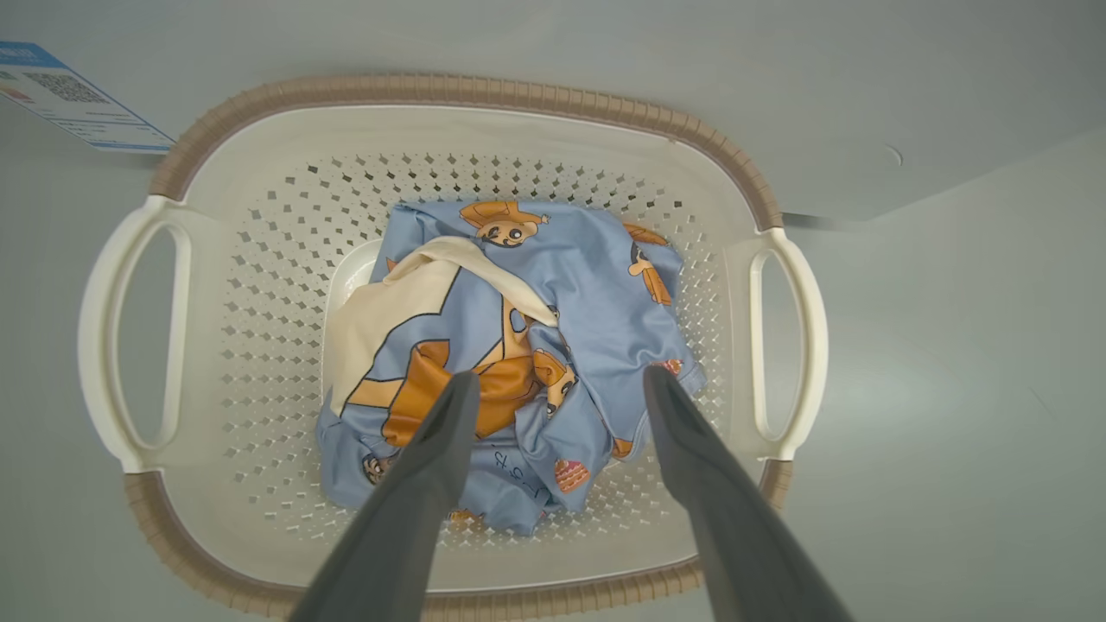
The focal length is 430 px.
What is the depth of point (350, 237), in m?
0.272
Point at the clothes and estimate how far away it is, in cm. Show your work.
Pixel: (595, 293)
Edge pixels: (326, 350), (704, 383)
Size in the image = √((704 - 326)² + (383 - 350)²) = 379 px
Physical size ≈ 22.2 cm
Depth = focal length × physical size / size in the image = 430 × 22.2 / 379 = 25.2 cm
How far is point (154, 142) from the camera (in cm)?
24.9
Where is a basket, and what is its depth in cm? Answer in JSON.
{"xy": [466, 92], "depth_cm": 18.9}
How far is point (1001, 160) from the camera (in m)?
0.239
